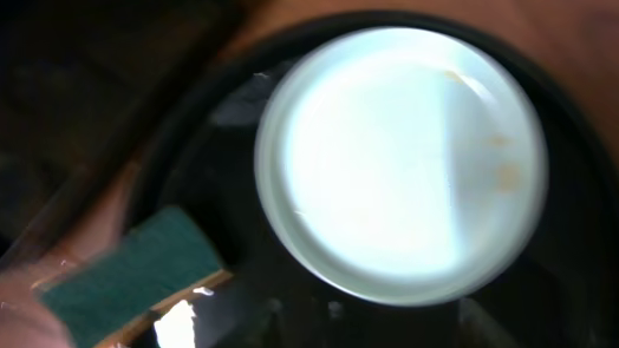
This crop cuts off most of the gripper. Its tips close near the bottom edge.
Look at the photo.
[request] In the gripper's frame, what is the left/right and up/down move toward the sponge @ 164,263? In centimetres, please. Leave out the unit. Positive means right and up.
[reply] -12.2, -6.5
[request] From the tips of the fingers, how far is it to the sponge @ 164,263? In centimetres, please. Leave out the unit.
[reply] 18.3
